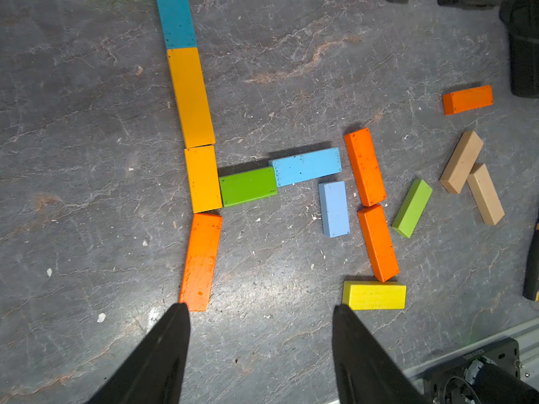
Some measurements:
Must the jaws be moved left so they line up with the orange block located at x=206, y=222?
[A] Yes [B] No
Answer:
[A] Yes
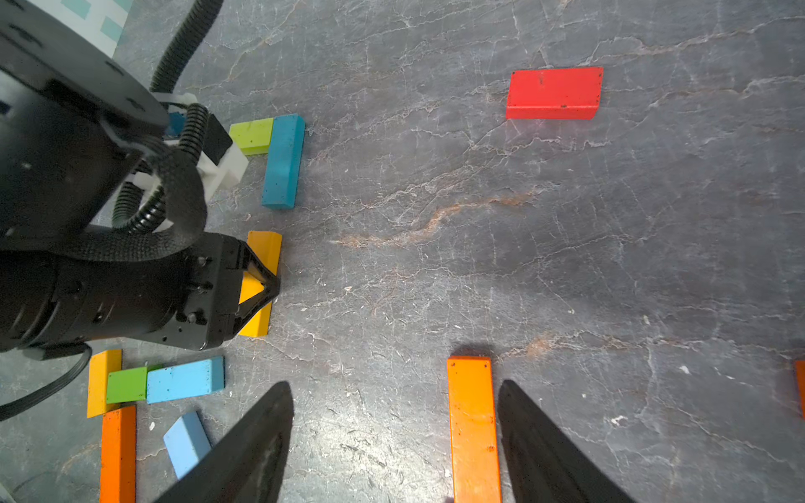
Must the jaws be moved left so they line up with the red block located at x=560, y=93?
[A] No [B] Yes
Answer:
[A] No
